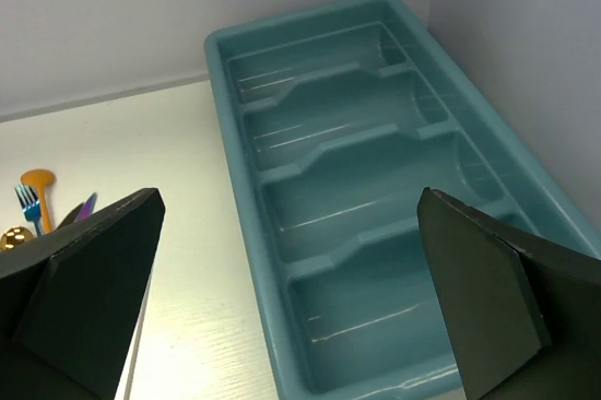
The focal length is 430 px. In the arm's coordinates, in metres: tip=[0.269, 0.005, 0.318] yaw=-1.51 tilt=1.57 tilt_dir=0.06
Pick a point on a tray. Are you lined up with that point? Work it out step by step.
Tray: at (227, 129)
Spot straight below the gripper: (327, 390)
Error right in the image ≈ -0.096 m
Error up in the image ≈ 0.252 m
Image right, in the arm's axes = (cos(yaw), sin(yaw)) = (cos(-1.51), sin(-1.51)) = (0.061, -0.998)
Image up, in the arm's axes = (-sin(yaw), cos(yaw)) = (0.998, 0.061)
Move = error right · image right + error up · image up = -0.096 · (0.061, -0.998) + 0.252 · (0.998, 0.061) = (0.246, 0.111) m
Target = tip + move = (0.269, 0.005) + (0.246, 0.111) = (0.515, 0.116) m
Length of the move = √(0.246² + 0.111²) = 0.270 m
Lined up (within 0.02 m)? 0.270 ≥ 0.02, so no
